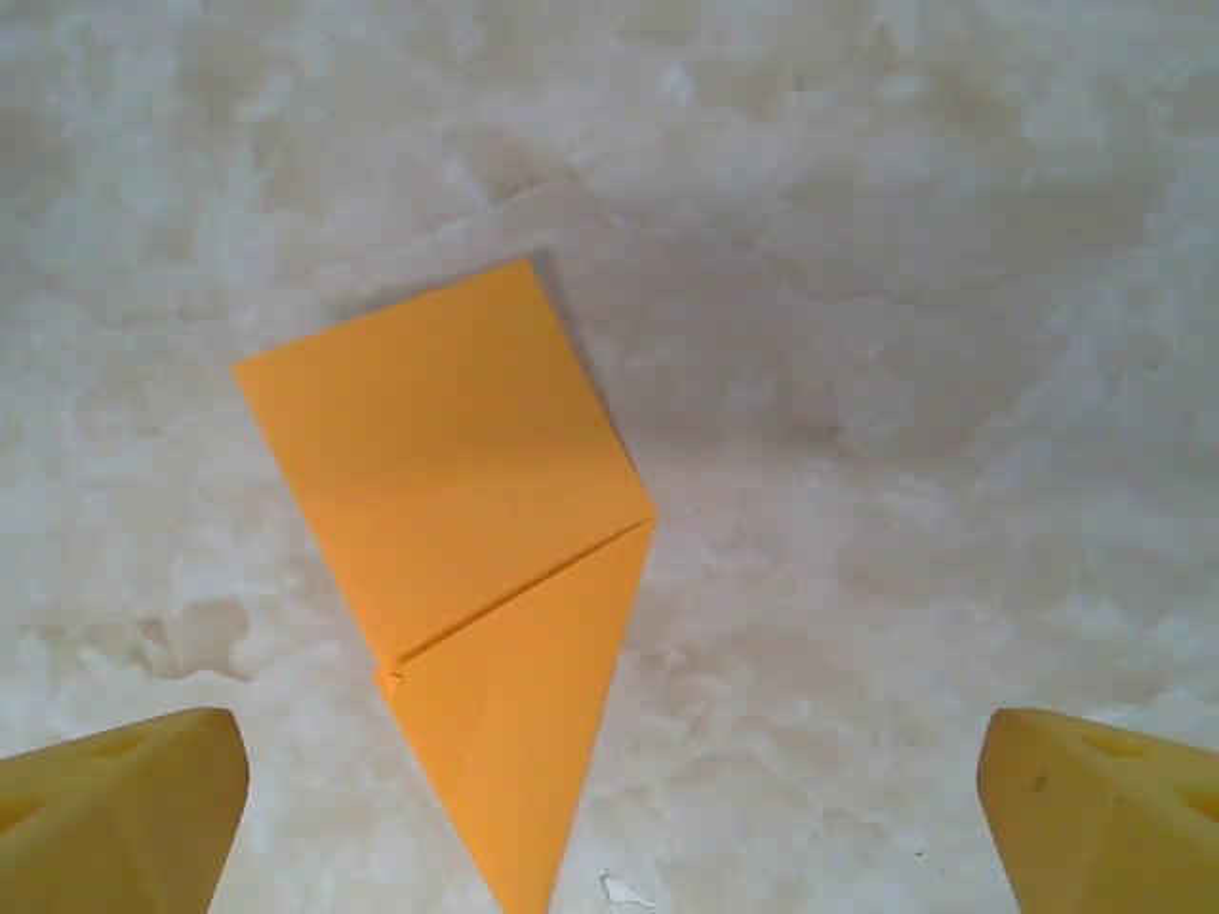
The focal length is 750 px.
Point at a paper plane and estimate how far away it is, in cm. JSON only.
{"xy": [459, 471], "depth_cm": 23.3}
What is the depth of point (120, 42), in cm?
30.1
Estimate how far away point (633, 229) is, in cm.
26.4
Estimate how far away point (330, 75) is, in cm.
28.8
